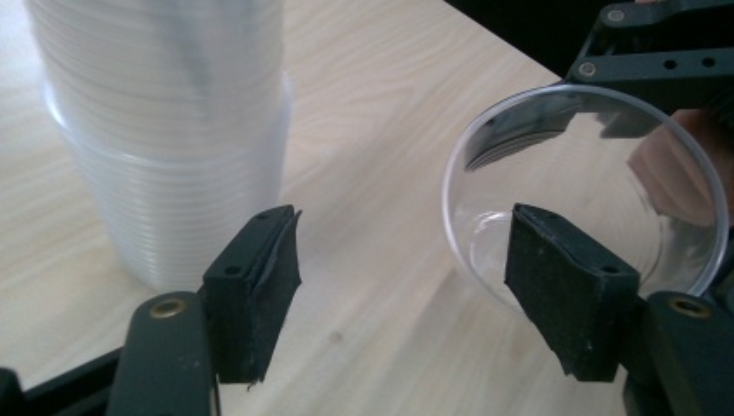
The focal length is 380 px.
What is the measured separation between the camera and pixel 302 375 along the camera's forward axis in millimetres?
167

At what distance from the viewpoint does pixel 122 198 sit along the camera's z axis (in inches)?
4.76

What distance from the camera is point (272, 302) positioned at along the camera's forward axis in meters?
0.084

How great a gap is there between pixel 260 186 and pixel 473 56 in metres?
0.332

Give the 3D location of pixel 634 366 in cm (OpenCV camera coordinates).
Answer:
(4.8, 2.8, 6.7)

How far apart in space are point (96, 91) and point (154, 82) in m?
0.015

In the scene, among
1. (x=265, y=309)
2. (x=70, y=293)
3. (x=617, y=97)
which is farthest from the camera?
(x=70, y=293)

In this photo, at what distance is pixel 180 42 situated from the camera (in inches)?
3.27

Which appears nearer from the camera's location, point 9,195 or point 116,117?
point 116,117

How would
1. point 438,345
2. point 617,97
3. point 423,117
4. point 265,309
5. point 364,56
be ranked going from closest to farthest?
1. point 265,309
2. point 617,97
3. point 438,345
4. point 423,117
5. point 364,56

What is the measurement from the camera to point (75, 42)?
81 millimetres

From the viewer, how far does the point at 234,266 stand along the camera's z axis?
0.072 metres

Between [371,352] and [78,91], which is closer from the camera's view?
[78,91]

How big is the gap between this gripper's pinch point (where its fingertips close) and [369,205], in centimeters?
12.2

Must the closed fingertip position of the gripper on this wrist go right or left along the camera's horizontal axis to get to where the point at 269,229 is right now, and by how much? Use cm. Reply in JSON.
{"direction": "left", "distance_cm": 3.2}

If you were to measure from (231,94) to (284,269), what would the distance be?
49 mm

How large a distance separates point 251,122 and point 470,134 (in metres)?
0.069

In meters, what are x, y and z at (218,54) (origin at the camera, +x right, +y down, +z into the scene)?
(-0.036, -0.037, 0.091)

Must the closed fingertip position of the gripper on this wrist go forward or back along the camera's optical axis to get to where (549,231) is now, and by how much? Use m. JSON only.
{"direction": "back", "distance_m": 0.028}

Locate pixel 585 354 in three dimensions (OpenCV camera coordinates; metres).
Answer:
(0.043, 0.029, 0.073)

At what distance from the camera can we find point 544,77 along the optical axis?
0.413 meters

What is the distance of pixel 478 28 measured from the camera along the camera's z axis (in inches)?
17.20

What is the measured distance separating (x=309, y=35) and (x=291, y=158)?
147 millimetres

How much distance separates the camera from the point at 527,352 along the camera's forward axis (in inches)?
8.10

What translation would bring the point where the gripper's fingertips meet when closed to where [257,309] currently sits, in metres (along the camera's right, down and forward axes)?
(-0.031, 0.012, -0.040)

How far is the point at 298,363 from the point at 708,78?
0.182 metres

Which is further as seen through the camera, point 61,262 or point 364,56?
point 364,56
